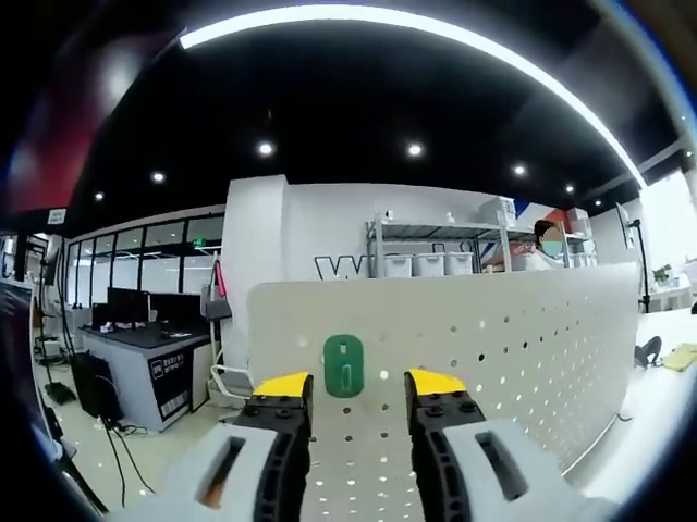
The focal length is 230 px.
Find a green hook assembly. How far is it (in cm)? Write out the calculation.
Position in the image: (344, 364)
Edges: (323, 366), (363, 366)
Size in the image = 363 - 323 = 40 px
Real size ≈ 2.5 cm
Distance = focal length · real size / size in the image = 230 · 2.5 / 40 = 14.4 cm
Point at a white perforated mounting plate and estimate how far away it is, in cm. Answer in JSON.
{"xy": [512, 337], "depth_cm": 15.0}
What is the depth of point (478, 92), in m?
1.590
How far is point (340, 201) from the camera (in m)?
2.756
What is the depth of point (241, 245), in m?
2.270
